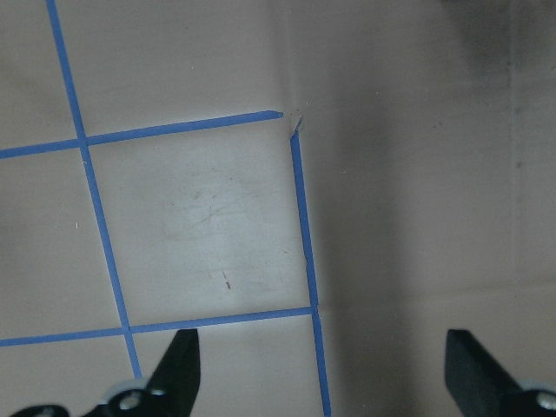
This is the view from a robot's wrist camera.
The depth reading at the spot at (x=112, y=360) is 51.7 centimeters.
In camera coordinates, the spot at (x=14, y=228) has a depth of 48.4 centimeters.
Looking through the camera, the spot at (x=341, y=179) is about 46.0 centimeters away.
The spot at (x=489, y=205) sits 46.0 centimeters from the camera.
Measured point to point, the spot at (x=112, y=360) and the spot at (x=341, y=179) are 37.1 centimeters apart.
